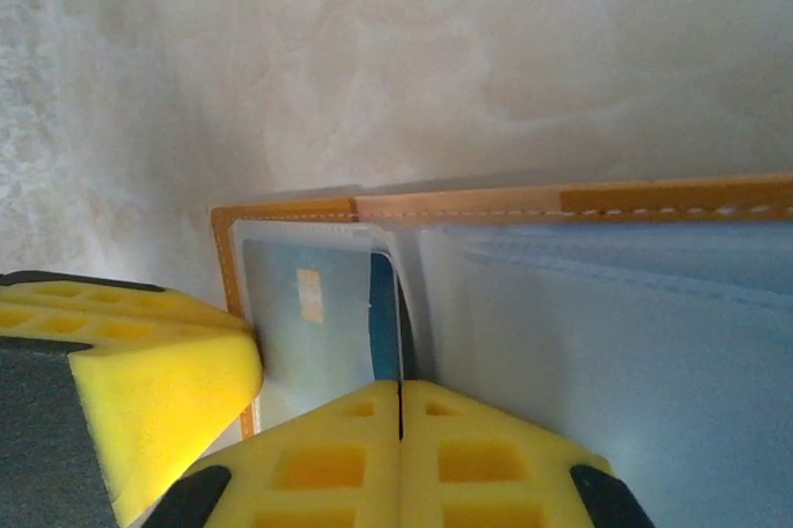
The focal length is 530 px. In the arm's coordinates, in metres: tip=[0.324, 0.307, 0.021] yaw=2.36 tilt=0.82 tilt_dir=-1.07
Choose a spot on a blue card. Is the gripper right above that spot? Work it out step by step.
Blue card: pixel (386, 312)
Where the gripper would land: (428, 391)
Error right in the image ≈ -0.006 m
Error up in the image ≈ 0.016 m
Image right, in the arm's axes = (cos(yaw), sin(yaw)) = (cos(2.36), sin(2.36)) = (-0.710, 0.704)
Image up, in the arm's axes = (-sin(yaw), cos(yaw)) = (-0.704, -0.710)
Move = error right * image right + error up * image up = -0.006 * (-0.710, 0.704) + 0.016 * (-0.704, -0.710) = (-0.007, -0.016) m
Target = tip + move = (0.324, 0.307) + (-0.007, -0.016) = (0.317, 0.291) m
Distance to move = sqrt((-0.007)^2 + (-0.016)^2) = 0.017 m
Lined up (within 0.02 m)? 0.017 < 0.02, so yes
